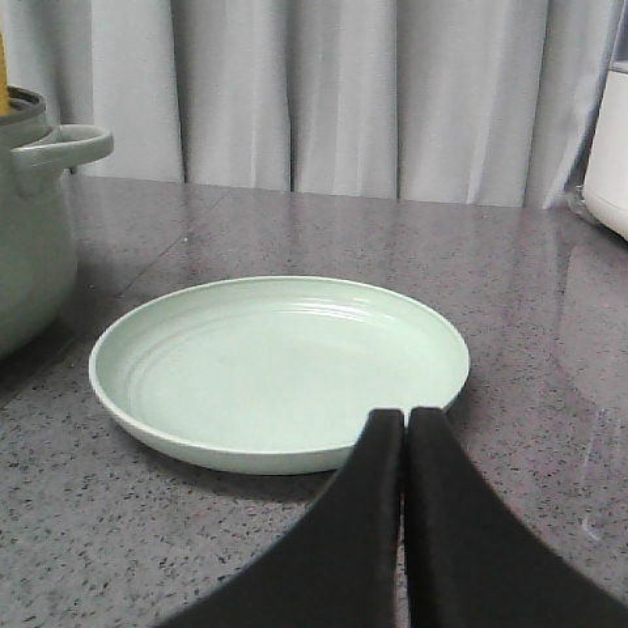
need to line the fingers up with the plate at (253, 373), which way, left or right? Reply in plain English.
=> Compared with the jaws, the plate at (253, 373) is off to the left.
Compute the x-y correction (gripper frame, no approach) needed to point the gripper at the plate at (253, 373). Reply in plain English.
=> The sideways and vertical offset from the gripper's axis to the plate at (253, 373) is 3.3 inches left and 4.0 inches down.
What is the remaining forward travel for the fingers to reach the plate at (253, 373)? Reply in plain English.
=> To be level with the plate at (253, 373), the gripper must still advance 8.8 inches.
